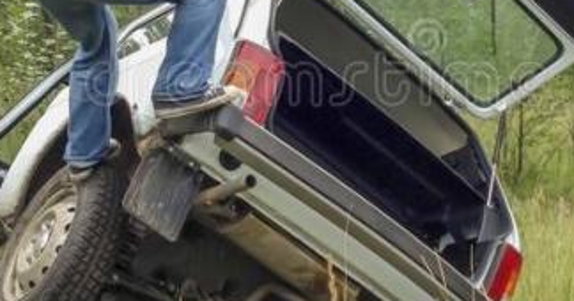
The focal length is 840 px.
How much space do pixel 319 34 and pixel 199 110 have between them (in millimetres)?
1731

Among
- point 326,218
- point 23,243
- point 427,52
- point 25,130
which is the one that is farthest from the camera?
point 25,130

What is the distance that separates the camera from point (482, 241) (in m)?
3.47

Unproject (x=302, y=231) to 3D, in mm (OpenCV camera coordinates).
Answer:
(49, 252, 2637)

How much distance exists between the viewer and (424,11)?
3.99 meters

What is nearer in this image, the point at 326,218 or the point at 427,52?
the point at 326,218

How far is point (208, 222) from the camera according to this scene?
2827 mm

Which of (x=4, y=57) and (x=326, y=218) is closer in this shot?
(x=326, y=218)

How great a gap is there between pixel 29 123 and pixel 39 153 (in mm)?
3443

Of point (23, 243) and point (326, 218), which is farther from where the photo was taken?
point (23, 243)

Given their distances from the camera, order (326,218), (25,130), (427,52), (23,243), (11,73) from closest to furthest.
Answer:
(326,218) < (23,243) < (427,52) < (25,130) < (11,73)

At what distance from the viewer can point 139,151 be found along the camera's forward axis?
3052 mm

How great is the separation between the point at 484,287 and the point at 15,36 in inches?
238

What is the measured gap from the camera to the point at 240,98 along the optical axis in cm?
282

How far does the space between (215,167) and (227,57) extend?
0.52 m

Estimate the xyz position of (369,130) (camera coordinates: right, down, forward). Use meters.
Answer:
(0.40, -0.10, 4.08)

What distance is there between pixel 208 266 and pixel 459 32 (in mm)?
1714

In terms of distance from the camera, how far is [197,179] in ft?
8.74

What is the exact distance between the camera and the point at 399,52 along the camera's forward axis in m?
4.00

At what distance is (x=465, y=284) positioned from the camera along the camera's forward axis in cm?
285

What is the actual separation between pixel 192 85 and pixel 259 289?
791 mm

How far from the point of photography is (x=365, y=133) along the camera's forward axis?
408 centimetres

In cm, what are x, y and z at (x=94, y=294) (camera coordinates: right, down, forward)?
(-62, 47, 283)
